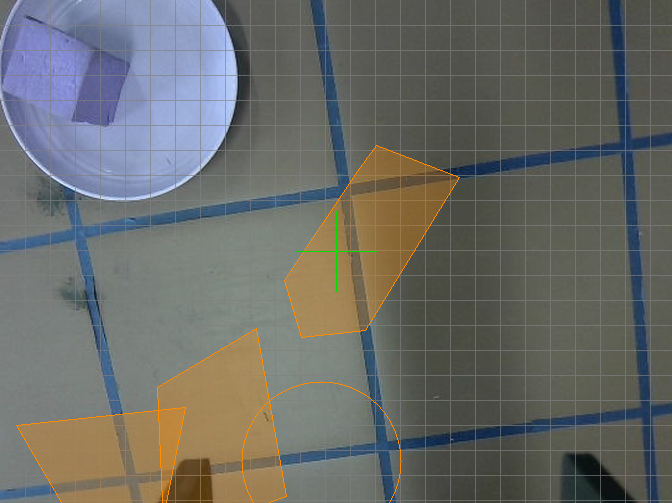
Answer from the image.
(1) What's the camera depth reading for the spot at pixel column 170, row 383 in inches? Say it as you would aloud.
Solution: Twenty-one inches.
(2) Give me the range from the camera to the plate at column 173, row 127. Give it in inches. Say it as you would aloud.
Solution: Nineteen inches.
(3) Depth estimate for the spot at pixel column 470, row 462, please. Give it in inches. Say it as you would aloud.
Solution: Twenty-one inches.
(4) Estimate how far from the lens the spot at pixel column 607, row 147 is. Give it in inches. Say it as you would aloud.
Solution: Nineteen inches.
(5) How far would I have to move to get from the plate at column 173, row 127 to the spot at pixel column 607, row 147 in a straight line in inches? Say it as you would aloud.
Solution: Fifteen inches.
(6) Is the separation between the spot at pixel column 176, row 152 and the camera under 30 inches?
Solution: Yes.
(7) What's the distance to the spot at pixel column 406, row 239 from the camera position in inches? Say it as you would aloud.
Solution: Twenty inches.
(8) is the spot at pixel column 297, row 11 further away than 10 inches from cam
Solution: Yes.
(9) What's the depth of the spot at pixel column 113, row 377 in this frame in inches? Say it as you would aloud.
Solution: Twenty-one inches.
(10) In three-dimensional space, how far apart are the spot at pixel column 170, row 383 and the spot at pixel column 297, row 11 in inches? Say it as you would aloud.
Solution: Fourteen inches.
